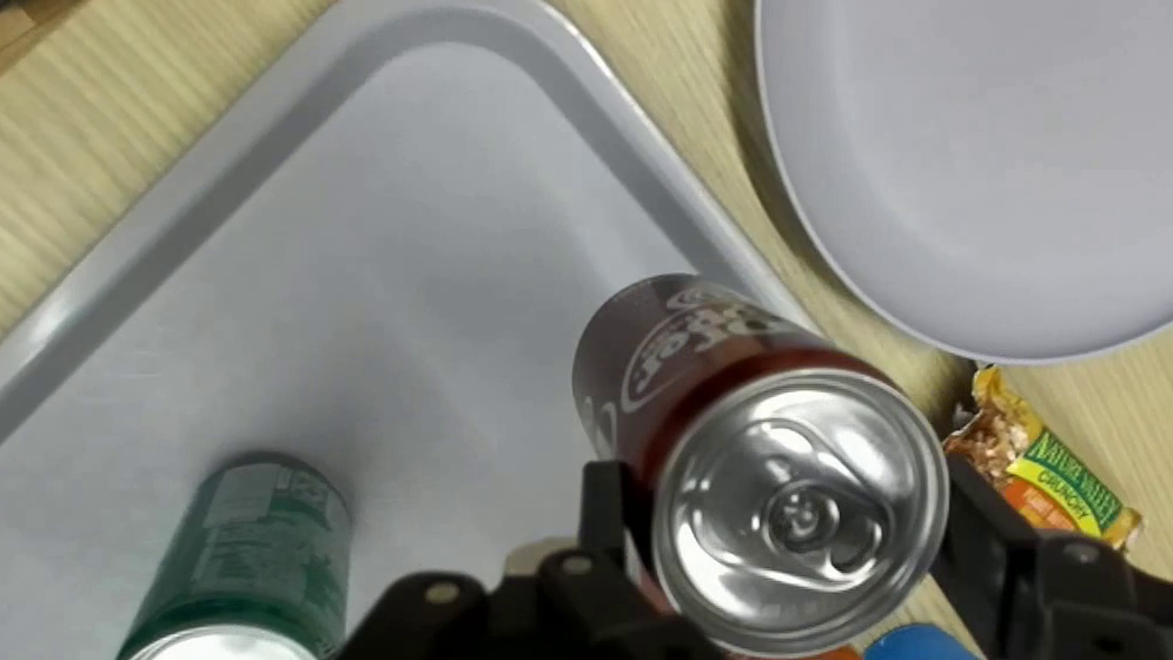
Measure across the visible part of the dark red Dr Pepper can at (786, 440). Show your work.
Physical size ≈ 4.6 cm
Edge pixels: (651, 505), (895, 389)
Size in pixels = √((895 − 651)² + (505 − 389)²) = 270 px
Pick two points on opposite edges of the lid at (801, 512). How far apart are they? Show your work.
Physical size ≈ 5.0 cm
Edge pixels: (695, 421), (902, 599)
Size in pixels = √((902 − 695)² + (599 − 421)²) = 273 px
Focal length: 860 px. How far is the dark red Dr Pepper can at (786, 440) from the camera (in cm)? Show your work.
Distance = focal length × physical size / size in pixels = 860 × 4.6 / 270 = 14.7 cm
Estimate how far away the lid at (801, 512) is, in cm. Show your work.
Distance = focal length × physical size / size in pixels = 860 × 5.0 / 273 = 15.8 cm
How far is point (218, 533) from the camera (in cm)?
25.0
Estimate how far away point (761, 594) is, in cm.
15.2
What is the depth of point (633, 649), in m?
0.094
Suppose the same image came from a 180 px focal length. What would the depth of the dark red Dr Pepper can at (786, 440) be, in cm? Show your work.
Distance = focal length × physical size / size in pixels = 180 × 4.6 / 270 = 3.1 cm
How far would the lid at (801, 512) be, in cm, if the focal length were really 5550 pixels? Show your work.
Distance = focal length × physical size / size in pixels = 5550 × 5.0 / 273 = 101.6 cm
